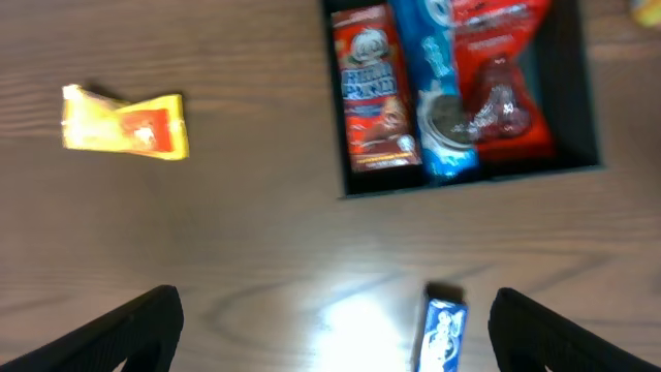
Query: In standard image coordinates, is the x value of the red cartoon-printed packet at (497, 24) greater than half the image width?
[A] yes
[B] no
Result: A
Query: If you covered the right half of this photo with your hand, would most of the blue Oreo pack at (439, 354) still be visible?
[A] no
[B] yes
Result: A
